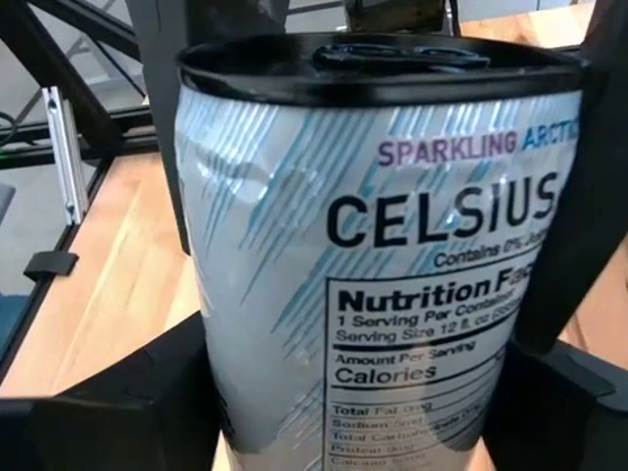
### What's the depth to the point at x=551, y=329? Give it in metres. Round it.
roughly 0.07 metres

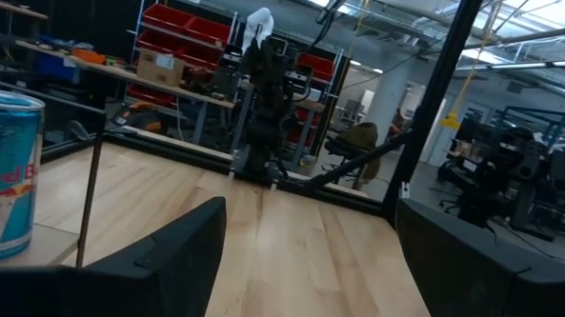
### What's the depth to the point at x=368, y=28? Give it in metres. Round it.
roughly 4.43 metres

